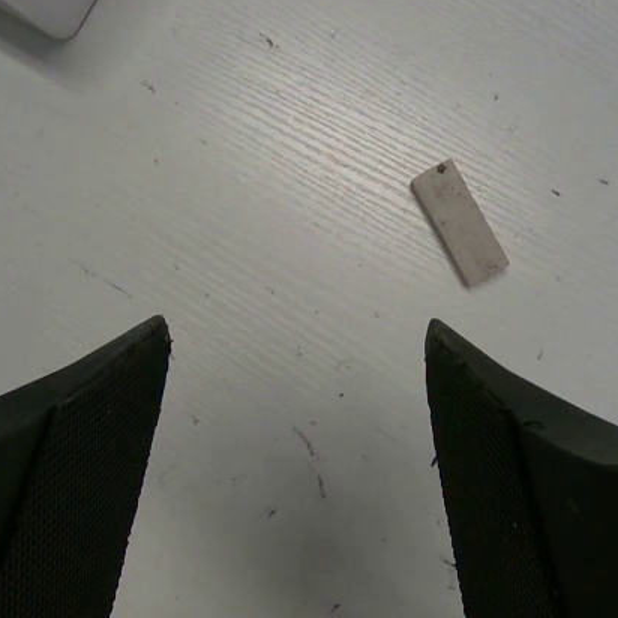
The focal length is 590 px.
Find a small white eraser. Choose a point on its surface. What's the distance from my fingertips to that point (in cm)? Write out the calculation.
Where the fingertips would meet: pixel (295, 332), depth ~ 14.9 cm
Small white eraser: pixel (441, 191), depth ~ 26.0 cm
Forward = object depth - fingertip depth = 26.0 - 14.9 = 11.1 cm
Right of the fingertips ~ 6.0 cm
Down from the fingertips ~ -5.0 cm
Total distance = sqrt(forward**2 + right**2 + down**2) = sqrt(11.1**2 + 6.0**2 + (-5.0)**2) = 13.6 cm
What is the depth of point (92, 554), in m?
0.101
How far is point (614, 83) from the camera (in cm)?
26.6
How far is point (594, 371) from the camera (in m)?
0.261
